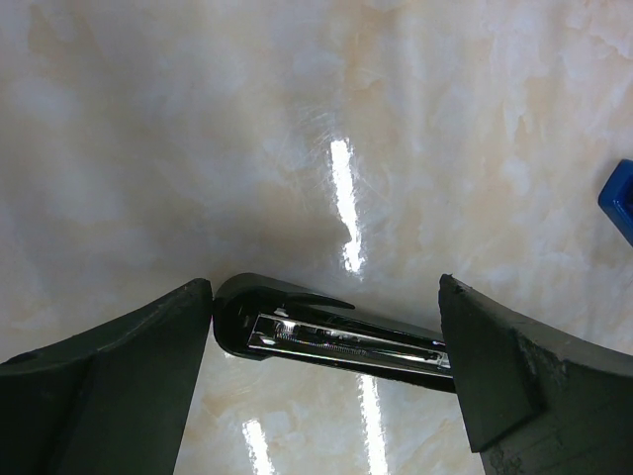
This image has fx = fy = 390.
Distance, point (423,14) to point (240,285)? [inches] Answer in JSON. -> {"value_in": 5}
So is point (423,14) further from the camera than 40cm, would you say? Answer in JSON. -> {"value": false}
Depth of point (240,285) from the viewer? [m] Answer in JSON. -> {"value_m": 0.15}
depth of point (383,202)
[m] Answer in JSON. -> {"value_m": 0.18}
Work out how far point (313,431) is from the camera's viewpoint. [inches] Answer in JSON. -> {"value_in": 8}
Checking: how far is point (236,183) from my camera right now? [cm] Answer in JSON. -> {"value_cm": 15}
